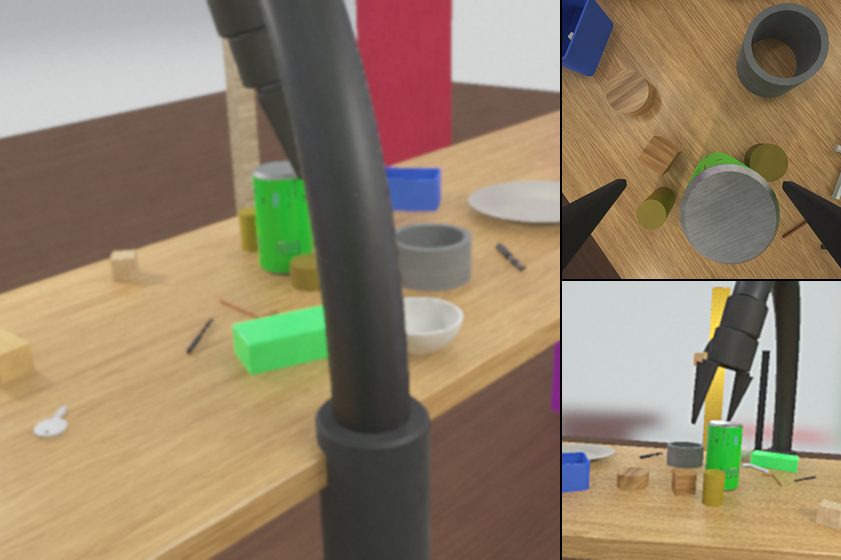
What's the camera's distance to the cylinder seen at (655, 208)? 6.8 inches
In this image, which is closer: the can seen at (728, 210) or the hex key seen at (838, 183)? the can
How distant is the can seen at (728, 210) from the tray seen at (584, 35)? 10.2 inches
How far does the camera sit from the tray seen at (584, 35)? 7.7 inches
Estimate the distance between the camera and the cube seen at (659, 155). 7.4 inches
Say whether pixel (677, 255) is located less than 20 inches from the camera that shot this. yes
